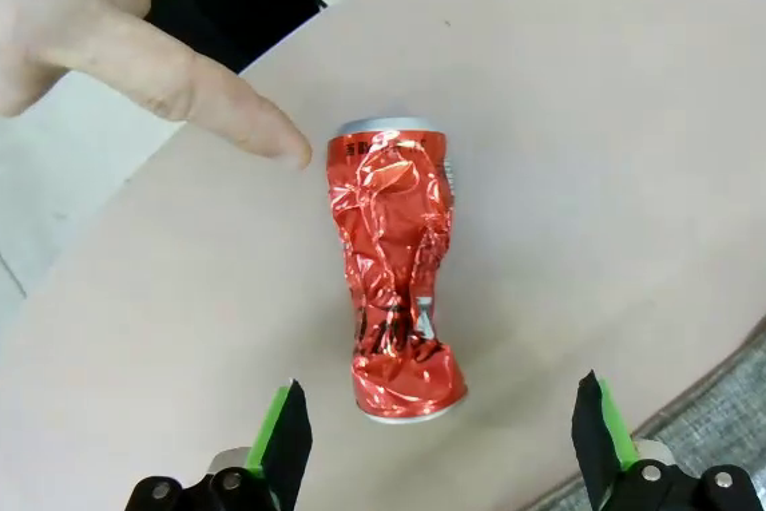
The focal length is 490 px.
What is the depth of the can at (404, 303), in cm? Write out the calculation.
True span ≈ 12.2 cm
Opposite edges: (382, 119), (419, 421)
Span in the image = √((419 − 382)² + (421 − 119)²) = 304 px
Depth = focal length × true span / span in the image = 490 × 12.2 / 304 = 19.7 cm
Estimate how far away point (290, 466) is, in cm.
12.0
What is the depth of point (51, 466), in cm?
27.2
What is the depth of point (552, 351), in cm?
23.8
